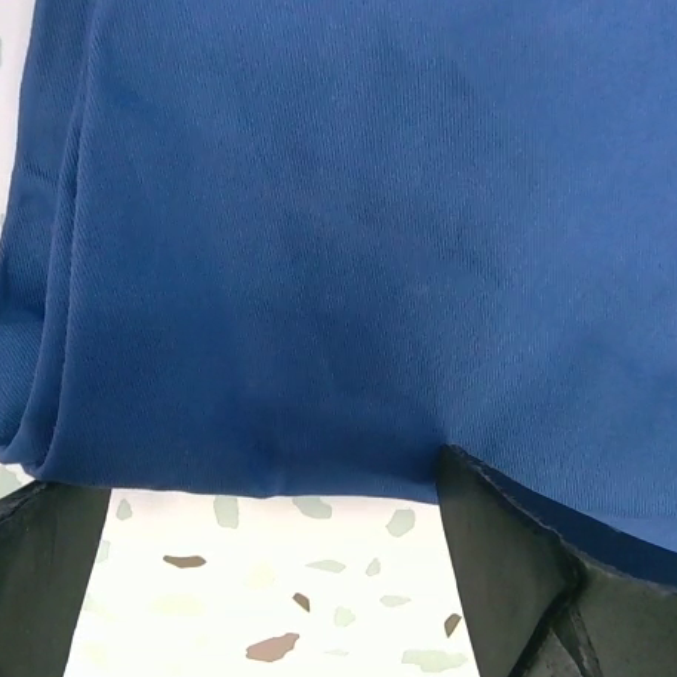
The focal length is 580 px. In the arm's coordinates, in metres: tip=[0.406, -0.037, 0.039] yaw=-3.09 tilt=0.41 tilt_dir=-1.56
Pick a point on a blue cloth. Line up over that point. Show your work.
Blue cloth: pixel (328, 240)
Going straight down, the gripper lands at: (274, 449)
Gap right in the image ≈ 0.013 m
Gap up in the image ≈ 0.052 m
Image right, in the arm's axes = (cos(yaw), sin(yaw)) = (cos(-3.09), sin(-3.09)) = (-0.999, -0.052)
Image up, in the arm's axes = (-sin(yaw), cos(yaw)) = (0.052, -0.999)
Move = gap right · image right + gap up · image up = 0.013 · (-0.999, -0.052) + 0.052 · (0.052, -0.999) = (-0.010, -0.053) m
Goal = tip + move = (0.406, -0.037) + (-0.010, -0.053) = (0.396, -0.090) m
Distance to move = √((-0.010)² + (-0.053)²) = 0.054 m
Already lined up (within 0.02 m)? 0.054 ≥ 0.02, so no
